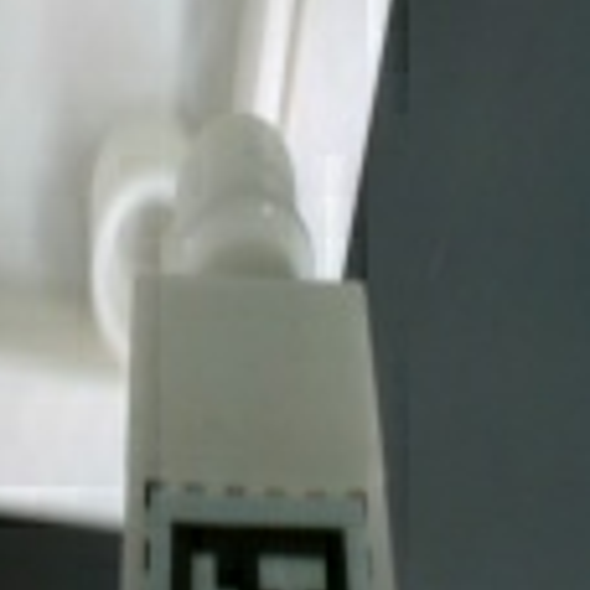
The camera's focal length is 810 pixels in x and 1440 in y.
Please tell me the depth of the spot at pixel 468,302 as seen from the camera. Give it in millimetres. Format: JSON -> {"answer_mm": 262}
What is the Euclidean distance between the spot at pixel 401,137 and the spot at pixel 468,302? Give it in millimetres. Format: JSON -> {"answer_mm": 41}
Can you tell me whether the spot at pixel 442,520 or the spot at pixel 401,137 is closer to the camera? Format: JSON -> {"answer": "spot at pixel 401,137"}
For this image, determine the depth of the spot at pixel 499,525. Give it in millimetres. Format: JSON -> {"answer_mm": 288}
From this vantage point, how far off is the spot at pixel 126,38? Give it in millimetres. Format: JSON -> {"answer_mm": 216}
